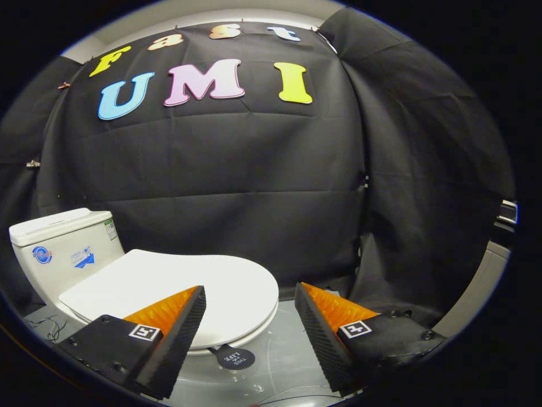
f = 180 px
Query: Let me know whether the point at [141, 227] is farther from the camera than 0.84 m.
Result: No.
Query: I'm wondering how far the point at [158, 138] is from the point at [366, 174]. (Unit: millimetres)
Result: 979 mm.
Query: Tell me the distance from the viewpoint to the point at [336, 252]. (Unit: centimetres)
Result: 86.4 cm.
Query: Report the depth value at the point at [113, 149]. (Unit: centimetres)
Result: 55.4 cm.
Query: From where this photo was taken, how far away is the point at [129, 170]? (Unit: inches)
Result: 23.2 in.
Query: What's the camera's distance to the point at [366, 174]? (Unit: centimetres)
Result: 84.8 cm.
